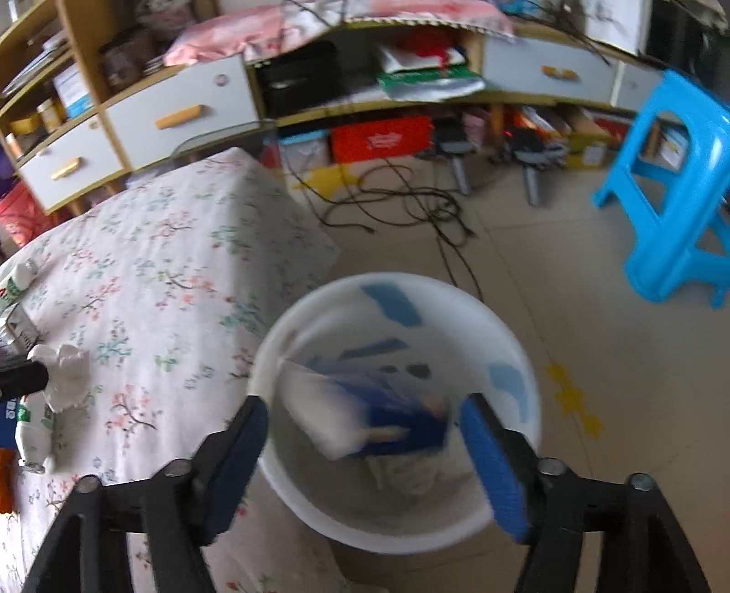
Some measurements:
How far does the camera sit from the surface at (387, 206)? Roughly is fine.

roughly 0.70 meters

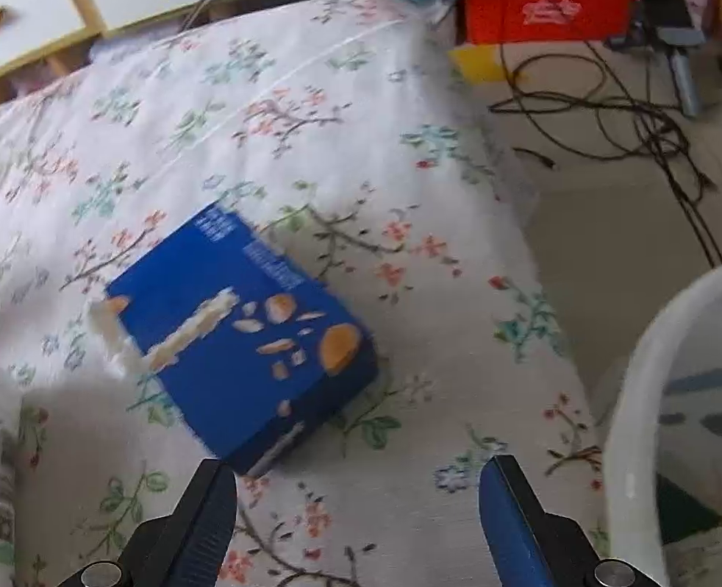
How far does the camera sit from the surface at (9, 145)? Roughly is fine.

roughly 0.29 meters

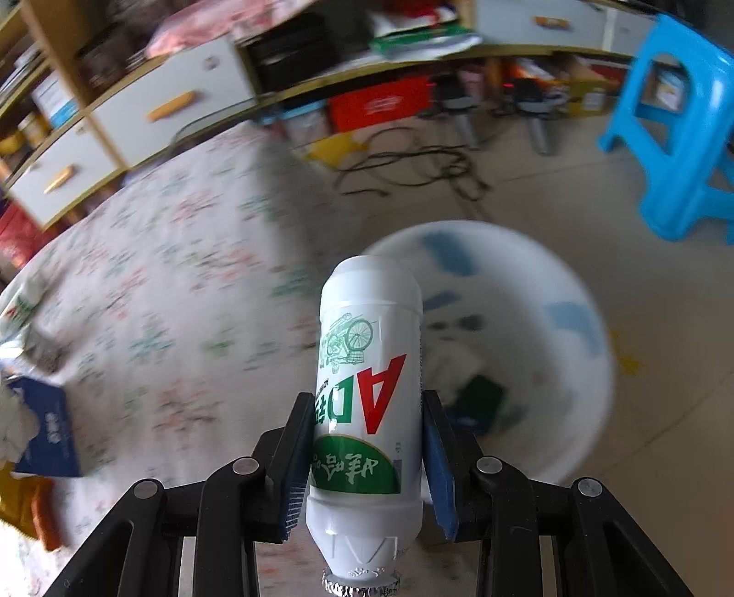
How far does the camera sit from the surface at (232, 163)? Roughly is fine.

roughly 0.29 meters

